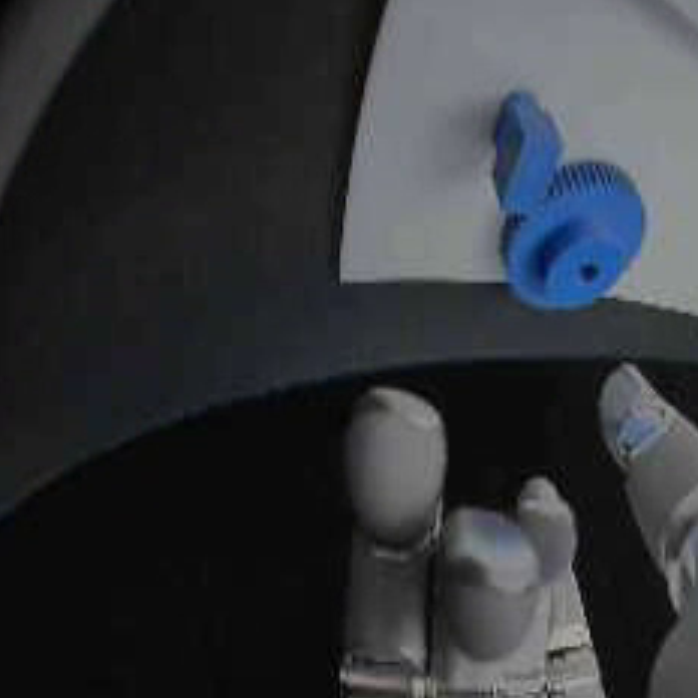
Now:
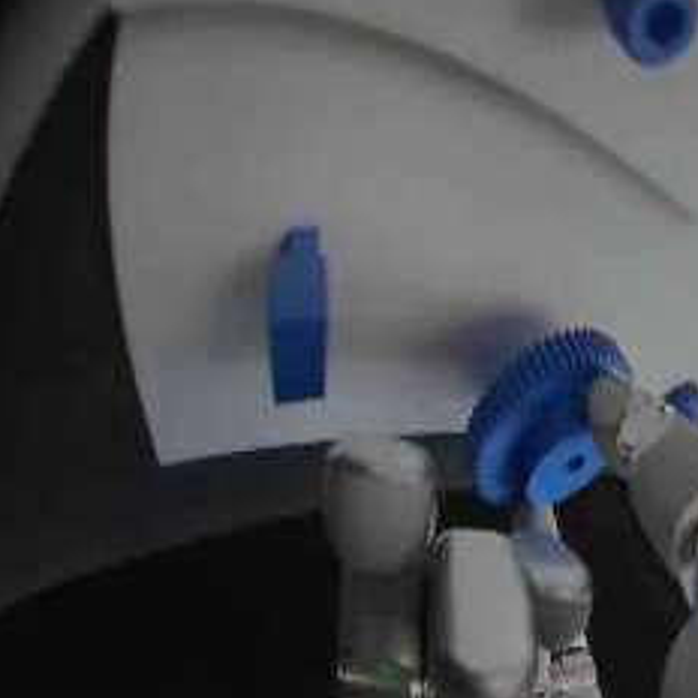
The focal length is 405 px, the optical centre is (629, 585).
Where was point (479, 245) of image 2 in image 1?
[638, 127]
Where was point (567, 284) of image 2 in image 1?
[689, 167]
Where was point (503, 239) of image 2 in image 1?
[655, 125]
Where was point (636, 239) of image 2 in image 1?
out of view
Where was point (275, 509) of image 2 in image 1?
[413, 350]
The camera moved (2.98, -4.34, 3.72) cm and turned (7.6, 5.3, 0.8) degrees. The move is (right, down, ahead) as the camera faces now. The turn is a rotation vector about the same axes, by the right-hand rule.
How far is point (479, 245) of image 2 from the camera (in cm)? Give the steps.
Same point in image 1: (638, 127)
Lens distortion: too large to triangulate
Depth by eye ≈ 8.8 cm
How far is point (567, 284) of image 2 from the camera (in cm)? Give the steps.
Same point in image 1: (689, 167)
Lens distortion: too large to triangulate
Depth by eye ≈ 11.6 cm
